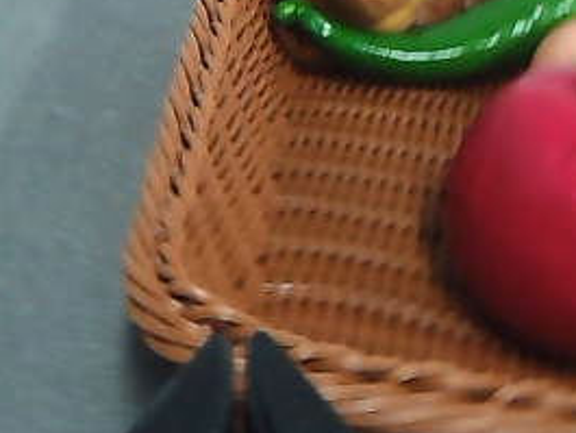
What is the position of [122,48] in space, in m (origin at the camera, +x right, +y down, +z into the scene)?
(-0.069, -0.070, 0.405)

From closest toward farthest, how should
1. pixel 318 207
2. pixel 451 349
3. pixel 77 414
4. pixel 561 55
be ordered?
1. pixel 77 414
2. pixel 451 349
3. pixel 318 207
4. pixel 561 55

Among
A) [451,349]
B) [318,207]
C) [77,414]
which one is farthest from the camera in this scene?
[318,207]

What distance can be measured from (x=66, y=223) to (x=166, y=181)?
0.085m

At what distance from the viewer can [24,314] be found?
0.282 meters

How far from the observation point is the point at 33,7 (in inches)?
16.48

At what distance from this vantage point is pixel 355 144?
14.29 inches

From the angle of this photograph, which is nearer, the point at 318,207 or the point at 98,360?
the point at 98,360

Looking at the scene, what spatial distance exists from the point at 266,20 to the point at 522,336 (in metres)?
0.152

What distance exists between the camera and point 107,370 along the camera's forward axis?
271 mm

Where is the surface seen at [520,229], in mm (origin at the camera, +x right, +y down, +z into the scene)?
(61, 3, 265)

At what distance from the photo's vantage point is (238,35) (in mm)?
327

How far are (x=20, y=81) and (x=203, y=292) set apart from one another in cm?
19.6

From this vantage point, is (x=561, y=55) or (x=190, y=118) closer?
(x=190, y=118)

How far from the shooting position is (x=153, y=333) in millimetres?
206

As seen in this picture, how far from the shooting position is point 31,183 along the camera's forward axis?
0.326 metres

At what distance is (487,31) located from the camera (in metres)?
0.394

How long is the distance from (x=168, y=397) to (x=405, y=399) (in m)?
0.104

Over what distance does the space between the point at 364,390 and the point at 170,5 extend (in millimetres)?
282

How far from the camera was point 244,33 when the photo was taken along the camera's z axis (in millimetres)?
331

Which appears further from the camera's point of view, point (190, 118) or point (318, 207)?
point (318, 207)

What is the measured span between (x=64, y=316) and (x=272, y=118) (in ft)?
0.363

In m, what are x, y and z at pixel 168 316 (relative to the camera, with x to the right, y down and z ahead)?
(-0.025, 0.021, 0.206)
